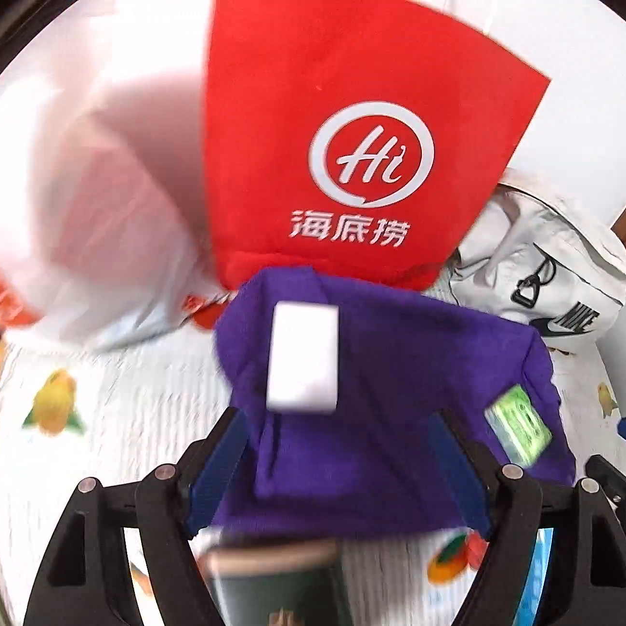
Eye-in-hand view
Give me the depth of the white plastic bag at 103,202.
[1] 0.052 meters
[2] 0.034 meters
[3] 0.120 meters
[4] 0.079 meters
=> 3
What is the longest dimension of the white block at 302,356?
[1] 0.086 meters
[2] 0.050 meters
=> 1
Check whether the width of the white block at 302,356 is under 0.03 meters.
[1] No
[2] Yes
=> 1
If I drew a straight line from the counter at 141,409 to the white plastic bag at 103,202, how long would it be?
[1] 0.313 meters
[2] 0.161 meters
[3] 1.179 meters
[4] 0.607 meters
=> 2
